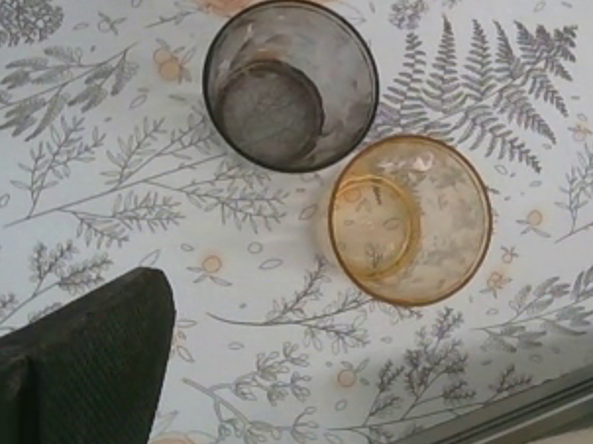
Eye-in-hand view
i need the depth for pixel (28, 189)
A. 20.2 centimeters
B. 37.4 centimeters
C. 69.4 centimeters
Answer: B
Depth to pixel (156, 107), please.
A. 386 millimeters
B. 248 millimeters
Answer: A
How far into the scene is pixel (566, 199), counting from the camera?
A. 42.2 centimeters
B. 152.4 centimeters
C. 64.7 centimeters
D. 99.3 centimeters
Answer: A
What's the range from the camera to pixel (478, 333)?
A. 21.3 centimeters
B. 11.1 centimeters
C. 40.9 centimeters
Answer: C
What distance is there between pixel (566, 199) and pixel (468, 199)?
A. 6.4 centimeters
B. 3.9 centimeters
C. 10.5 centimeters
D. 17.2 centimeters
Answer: C
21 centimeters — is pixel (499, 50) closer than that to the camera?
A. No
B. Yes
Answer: A
